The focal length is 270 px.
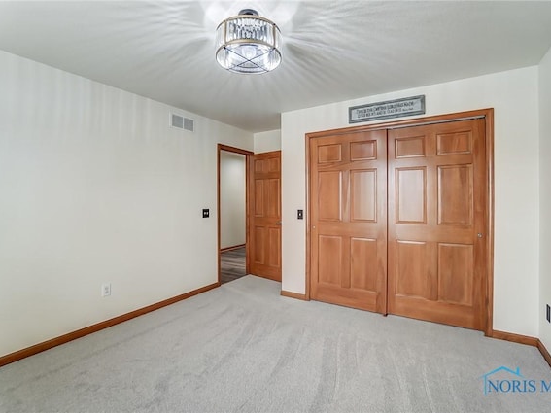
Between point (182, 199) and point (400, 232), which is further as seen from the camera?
point (182, 199)

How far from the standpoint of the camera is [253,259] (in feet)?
15.6

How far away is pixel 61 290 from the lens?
2479mm

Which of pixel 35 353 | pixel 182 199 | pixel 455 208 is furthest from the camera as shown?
pixel 182 199

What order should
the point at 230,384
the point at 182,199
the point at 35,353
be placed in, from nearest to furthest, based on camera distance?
1. the point at 230,384
2. the point at 35,353
3. the point at 182,199

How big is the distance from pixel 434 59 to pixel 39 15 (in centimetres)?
287

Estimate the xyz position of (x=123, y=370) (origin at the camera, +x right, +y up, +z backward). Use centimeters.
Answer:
(-113, -123, -205)

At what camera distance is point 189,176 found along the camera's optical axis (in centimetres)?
370

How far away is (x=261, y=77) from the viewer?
2.59 m

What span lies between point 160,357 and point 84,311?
3.33 feet

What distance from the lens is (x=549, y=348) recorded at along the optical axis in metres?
2.14

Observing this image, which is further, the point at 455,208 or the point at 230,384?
the point at 455,208

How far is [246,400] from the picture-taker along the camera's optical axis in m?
1.74

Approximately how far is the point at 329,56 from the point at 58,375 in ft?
10.5

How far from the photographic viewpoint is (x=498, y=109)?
8.26 feet

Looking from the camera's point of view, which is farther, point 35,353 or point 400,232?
point 400,232

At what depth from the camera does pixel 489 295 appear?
8.40 feet

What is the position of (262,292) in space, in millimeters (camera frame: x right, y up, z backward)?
(-175, -1204, -3848)

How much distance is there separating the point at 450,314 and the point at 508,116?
1.97 metres

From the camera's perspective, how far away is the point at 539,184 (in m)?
2.35

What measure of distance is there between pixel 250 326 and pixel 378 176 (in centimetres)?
214

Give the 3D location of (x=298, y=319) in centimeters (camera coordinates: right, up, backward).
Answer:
(25, -122, -296)

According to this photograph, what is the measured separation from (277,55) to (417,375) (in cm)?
243
